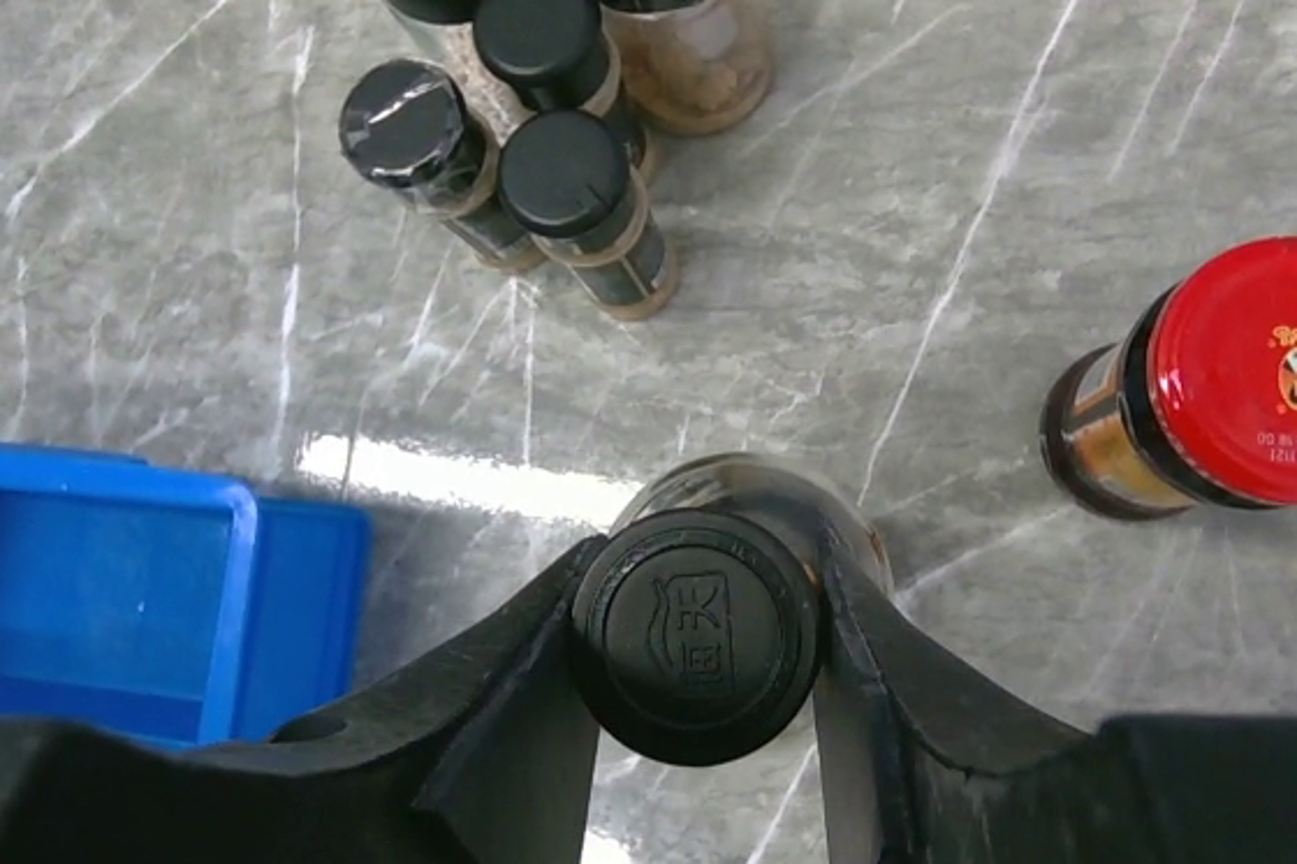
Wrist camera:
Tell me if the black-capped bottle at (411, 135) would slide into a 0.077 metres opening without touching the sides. Yes
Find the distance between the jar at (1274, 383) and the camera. 0.218 metres
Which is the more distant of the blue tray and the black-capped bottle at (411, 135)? The blue tray
